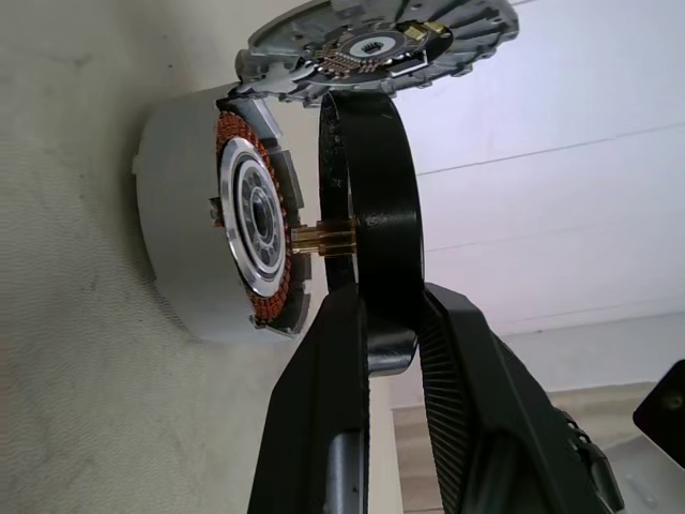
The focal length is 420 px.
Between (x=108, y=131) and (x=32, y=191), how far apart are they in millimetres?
36

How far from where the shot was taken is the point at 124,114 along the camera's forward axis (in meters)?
0.13

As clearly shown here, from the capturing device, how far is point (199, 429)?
140 millimetres

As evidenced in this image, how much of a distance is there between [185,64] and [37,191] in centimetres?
10.4

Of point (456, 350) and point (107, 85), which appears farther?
point (107, 85)

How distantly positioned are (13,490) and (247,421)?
0.11 meters

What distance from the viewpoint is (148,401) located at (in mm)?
117

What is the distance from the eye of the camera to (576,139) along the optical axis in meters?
0.87

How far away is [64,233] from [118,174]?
0.03m

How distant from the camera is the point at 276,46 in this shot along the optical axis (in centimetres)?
11.8

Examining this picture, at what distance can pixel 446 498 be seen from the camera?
0.234 feet

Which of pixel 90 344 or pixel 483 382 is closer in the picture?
pixel 483 382

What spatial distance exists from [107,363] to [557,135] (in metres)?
0.96

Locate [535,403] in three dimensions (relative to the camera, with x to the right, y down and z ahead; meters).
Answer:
(0.029, 0.021, 0.063)

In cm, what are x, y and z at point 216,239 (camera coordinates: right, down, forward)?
(-3.5, -0.7, 11.4)

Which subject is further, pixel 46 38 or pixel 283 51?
pixel 283 51

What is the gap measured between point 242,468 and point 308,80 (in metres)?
0.15

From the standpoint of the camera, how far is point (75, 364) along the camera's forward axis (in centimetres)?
9.3

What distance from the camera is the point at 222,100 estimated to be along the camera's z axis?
0.14 metres

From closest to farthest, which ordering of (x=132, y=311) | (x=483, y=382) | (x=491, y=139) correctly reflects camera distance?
1. (x=483, y=382)
2. (x=132, y=311)
3. (x=491, y=139)

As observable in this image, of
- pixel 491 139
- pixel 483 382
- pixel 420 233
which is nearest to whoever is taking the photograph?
pixel 483 382

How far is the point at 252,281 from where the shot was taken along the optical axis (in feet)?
0.45

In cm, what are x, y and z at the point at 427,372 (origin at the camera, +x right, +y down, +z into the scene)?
(1.6, 2.1, 8.1)
